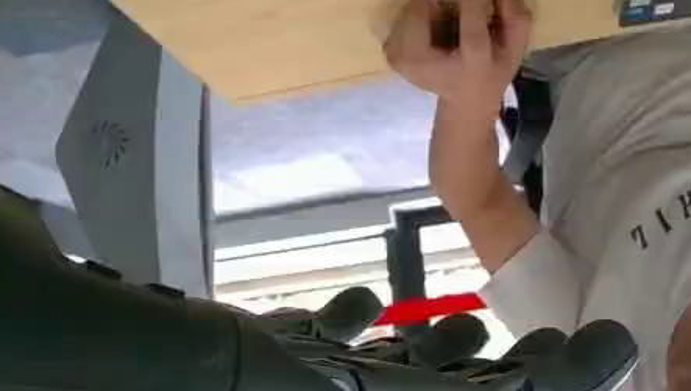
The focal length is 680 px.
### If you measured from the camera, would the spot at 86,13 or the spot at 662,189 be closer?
The spot at 662,189 is the nearer one.

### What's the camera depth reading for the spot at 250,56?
Depth: 0.583 m.

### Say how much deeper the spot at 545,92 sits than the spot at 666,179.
0.145 m behind.

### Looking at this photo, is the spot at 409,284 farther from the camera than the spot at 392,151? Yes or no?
yes

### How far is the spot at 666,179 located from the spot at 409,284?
They're about 2.502 m apart.

